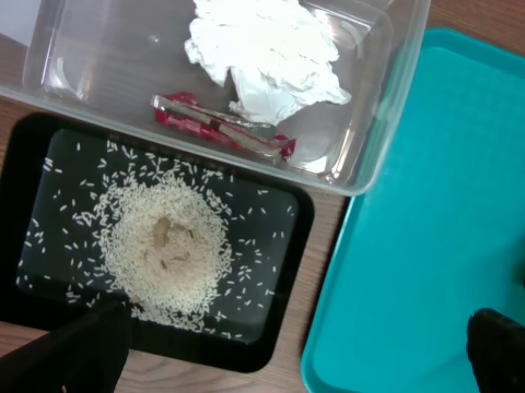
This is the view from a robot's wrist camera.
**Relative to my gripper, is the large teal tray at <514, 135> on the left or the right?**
Right.

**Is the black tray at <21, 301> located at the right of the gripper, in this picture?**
No.

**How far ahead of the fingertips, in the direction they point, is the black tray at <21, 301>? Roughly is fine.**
Approximately 19 centimeters.

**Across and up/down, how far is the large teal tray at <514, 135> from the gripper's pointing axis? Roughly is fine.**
24 centimeters right, 4 centimeters down.

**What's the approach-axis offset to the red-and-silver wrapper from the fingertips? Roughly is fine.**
Approximately 22 centimeters.

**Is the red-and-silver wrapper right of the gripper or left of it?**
Left.

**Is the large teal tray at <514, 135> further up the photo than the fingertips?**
Yes.

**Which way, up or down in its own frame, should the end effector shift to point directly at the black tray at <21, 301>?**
Down.

